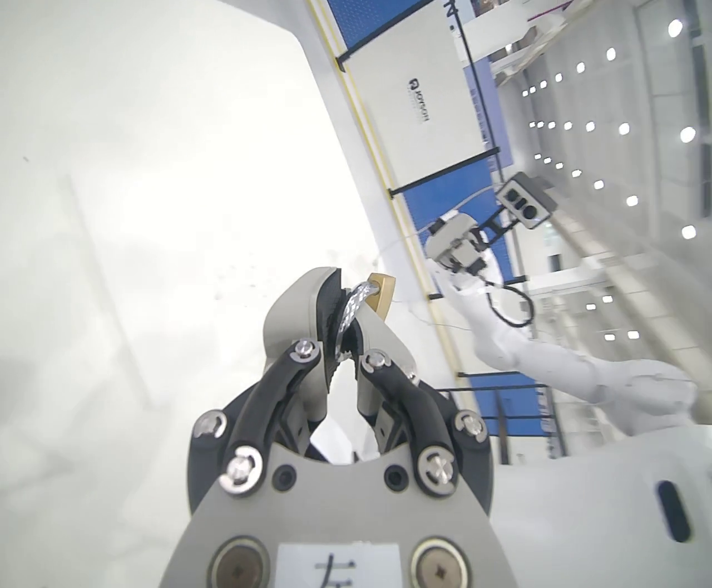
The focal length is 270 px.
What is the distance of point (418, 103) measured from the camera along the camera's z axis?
8.540 feet

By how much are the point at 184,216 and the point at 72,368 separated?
0.165 metres

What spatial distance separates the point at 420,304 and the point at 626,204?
4.914 meters

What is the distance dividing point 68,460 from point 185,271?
170mm

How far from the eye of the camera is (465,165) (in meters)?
2.752

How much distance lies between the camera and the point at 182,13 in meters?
0.296

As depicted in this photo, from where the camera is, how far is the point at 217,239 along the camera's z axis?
0.300 metres

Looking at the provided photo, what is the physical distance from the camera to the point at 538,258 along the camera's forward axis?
534.8 cm

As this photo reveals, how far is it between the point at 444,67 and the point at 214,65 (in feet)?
9.632

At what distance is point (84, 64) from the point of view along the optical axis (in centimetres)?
20.0

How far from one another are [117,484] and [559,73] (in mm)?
8078

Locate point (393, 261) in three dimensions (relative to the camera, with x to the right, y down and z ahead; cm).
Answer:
(52.2, -34.9, 293.2)

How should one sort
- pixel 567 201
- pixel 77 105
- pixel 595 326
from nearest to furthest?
pixel 77 105
pixel 595 326
pixel 567 201

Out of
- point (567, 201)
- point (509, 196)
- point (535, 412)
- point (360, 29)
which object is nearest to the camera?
point (509, 196)

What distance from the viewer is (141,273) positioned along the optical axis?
22.6cm

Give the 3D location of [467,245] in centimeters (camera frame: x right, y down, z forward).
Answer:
(13.8, -5.5, 30.0)

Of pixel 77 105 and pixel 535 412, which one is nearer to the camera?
pixel 77 105

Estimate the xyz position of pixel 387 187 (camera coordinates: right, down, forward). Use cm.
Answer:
(49.3, -126.7, 315.8)

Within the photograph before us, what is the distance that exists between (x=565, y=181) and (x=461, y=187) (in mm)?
5180

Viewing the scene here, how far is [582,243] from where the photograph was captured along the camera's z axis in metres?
5.253

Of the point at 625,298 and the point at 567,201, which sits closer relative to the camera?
the point at 625,298

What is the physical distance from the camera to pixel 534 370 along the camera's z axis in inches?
21.64

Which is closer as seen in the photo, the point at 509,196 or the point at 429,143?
the point at 509,196
